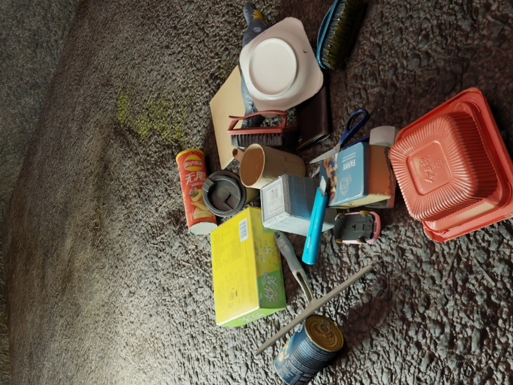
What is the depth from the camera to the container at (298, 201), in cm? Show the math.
Edge pixels: (261, 209), (336, 210)
Physical size across the line of sight ≈ 13.5 cm
Size in the image = sqrt((336 - 261)^2 + (210 - 209)^2) = 75 px
Focal length ≈ 550 px
Distance from the camera = focal length * physical size / size in the image = 550 * 13.5 / 75 = 99.0 cm
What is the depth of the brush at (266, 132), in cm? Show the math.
Edge pixels: (227, 130), (296, 127)
Physical size across the line of sight ≈ 13.8 cm
Size in the image = sqrt((296 - 227)^2 + (130 - 127)^2) = 69 px
Distance from the camera = focal length * physical size / size in the image = 550 * 13.8 / 69 = 110.0 cm
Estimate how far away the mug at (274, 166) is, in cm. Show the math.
Edge pixels: (239, 167), (306, 167)
Physical size across the line of sight ≈ 13.2 cm
Size in the image = 306 - 239 = 67 px
Distance from the camera = focal length * physical size / size in the image = 550 * 13.2 / 67 = 108.4 cm
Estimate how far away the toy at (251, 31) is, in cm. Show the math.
Edge pixels: (255, 5), (243, 147)
Physical size across the line of sight ≈ 30.5 cm
Size in the image = sqrt((255 - 243)^2 + (147 - 5)^2) = 143 px
Distance from the camera = focal length * physical size / size in the image = 550 * 30.5 / 143 = 117.3 cm
